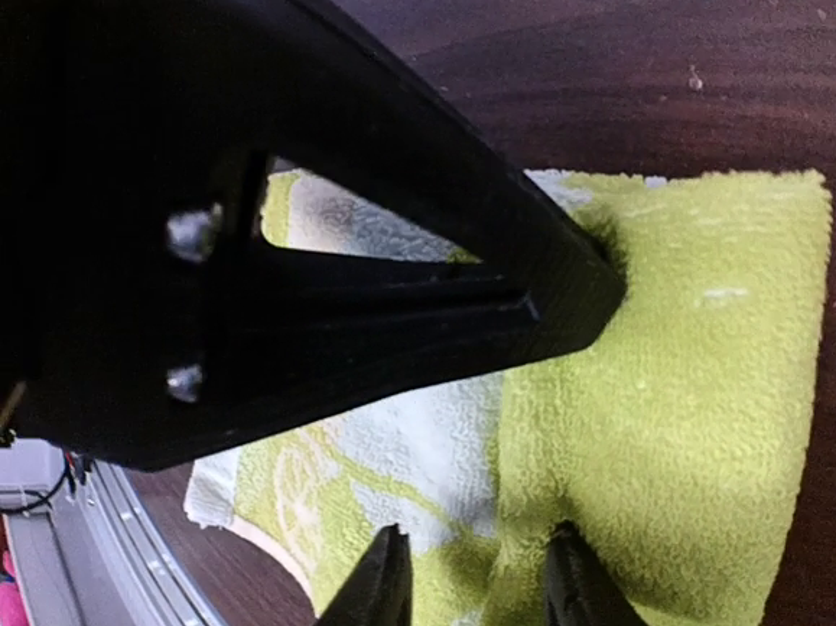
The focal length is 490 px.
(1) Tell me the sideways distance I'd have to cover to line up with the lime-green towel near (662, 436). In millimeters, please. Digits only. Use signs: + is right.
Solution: 27
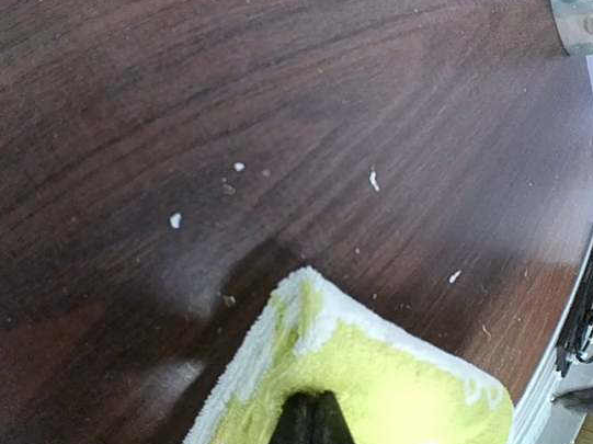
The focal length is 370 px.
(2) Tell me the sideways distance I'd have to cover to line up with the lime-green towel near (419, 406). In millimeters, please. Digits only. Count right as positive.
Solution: 33
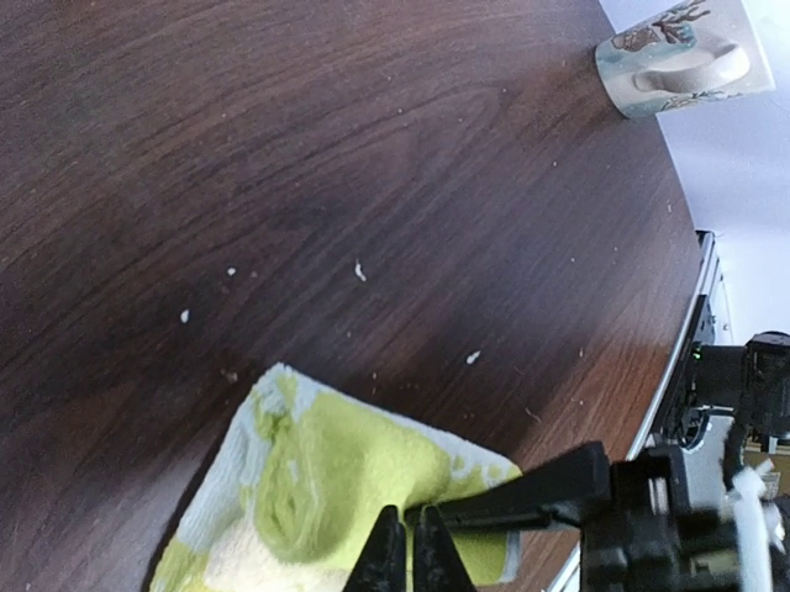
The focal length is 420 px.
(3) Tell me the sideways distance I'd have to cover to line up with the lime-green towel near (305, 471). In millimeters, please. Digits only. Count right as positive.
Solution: -30
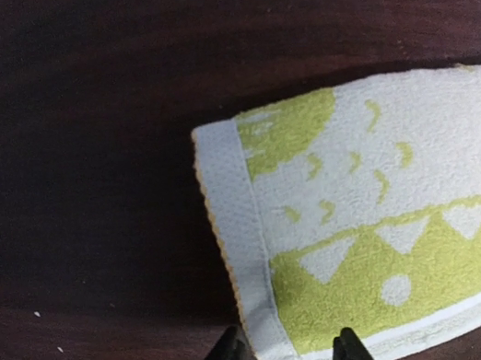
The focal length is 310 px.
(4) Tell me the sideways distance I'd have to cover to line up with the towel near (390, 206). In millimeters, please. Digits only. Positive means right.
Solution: 38
